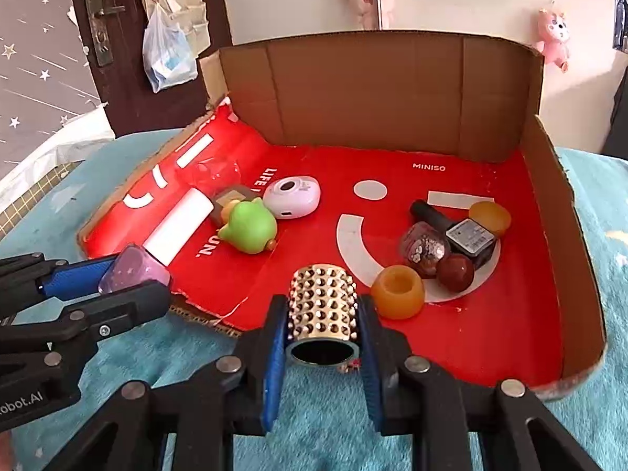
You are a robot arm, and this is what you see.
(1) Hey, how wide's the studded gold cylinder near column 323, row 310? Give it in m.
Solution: Roughly 0.022m.
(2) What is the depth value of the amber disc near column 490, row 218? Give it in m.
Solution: That's 0.232m.
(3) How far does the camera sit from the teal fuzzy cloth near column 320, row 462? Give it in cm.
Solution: Maybe 13.7cm.
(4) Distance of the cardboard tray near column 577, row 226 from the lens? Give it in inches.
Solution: Its depth is about 5.5in.
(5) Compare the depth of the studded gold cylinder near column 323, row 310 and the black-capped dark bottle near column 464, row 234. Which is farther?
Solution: The black-capped dark bottle, I'd say.
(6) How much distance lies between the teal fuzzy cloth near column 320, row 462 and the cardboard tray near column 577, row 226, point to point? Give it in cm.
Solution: roughly 19.3cm
